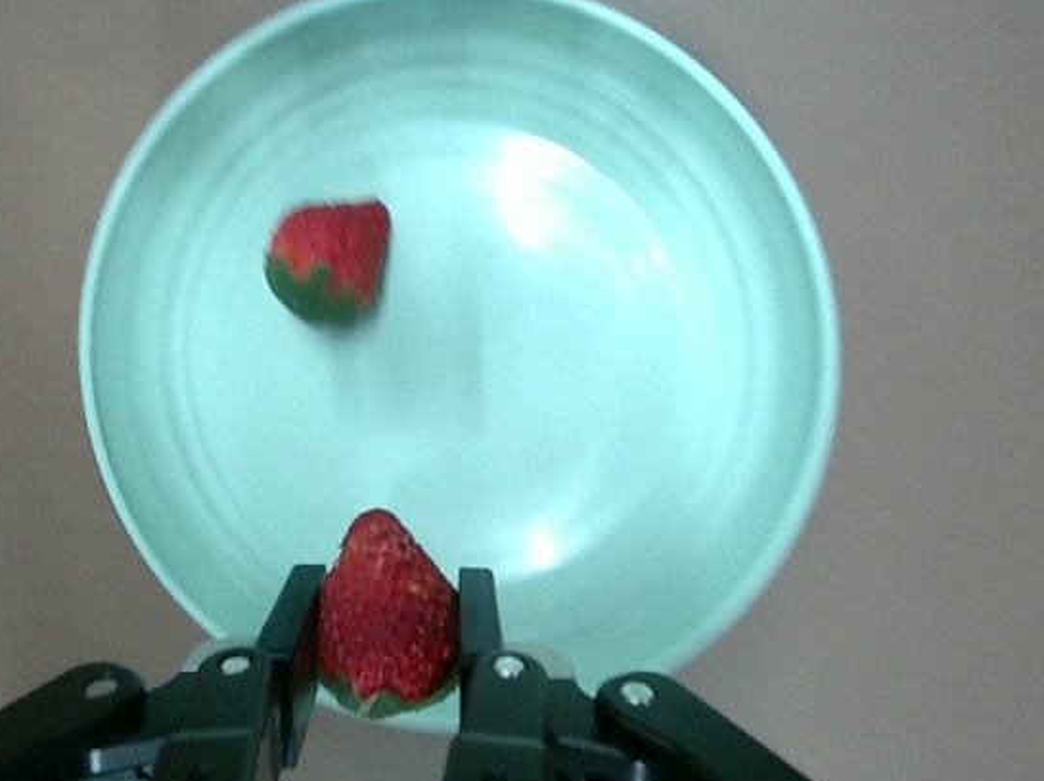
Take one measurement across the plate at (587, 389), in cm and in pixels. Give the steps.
Actual size: about 19.6 cm
Edge pixels: (89, 266), (837, 376)
Size in pixels = sqrt((837 - 89)^2 + (376 - 266)^2) = 756 px
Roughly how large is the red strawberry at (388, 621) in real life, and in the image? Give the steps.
Actual size: about 3.8 cm
Edge pixels: (388, 513), (388, 714)
Size in pixels = 714 - 513 = 201 px
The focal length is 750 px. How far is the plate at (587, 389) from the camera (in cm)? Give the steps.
Depth = focal length * actual size / size in pixels = 750 * 19.6 / 756 = 19.4 cm
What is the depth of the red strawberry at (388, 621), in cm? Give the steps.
Depth = focal length * actual size / size in pixels = 750 * 3.8 / 201 = 14.2 cm
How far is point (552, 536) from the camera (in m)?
0.215
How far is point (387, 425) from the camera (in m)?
0.217
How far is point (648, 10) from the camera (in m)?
0.199
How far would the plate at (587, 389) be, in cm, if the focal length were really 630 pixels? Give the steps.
Depth = focal length * actual size / size in pixels = 630 * 19.6 / 756 = 16.3 cm
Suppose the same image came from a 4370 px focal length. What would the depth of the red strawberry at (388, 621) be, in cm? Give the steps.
Depth = focal length * actual size / size in pixels = 4370 * 3.8 / 201 = 82.6 cm
